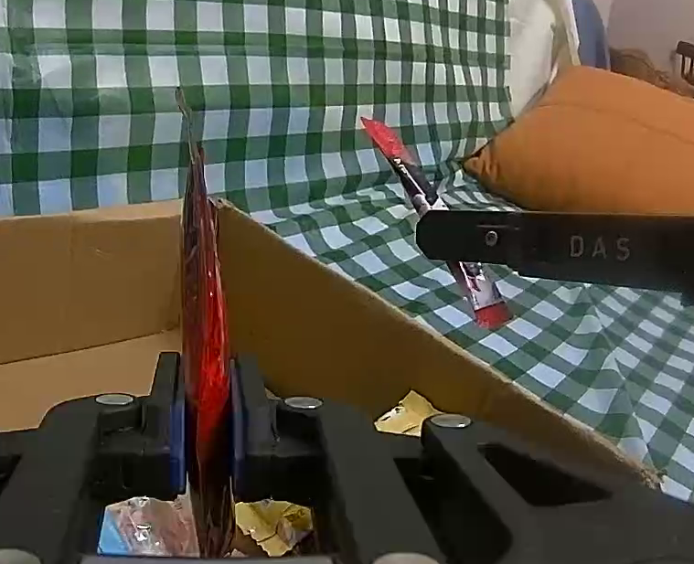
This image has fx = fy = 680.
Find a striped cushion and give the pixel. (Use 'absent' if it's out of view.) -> absent
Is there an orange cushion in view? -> Yes.
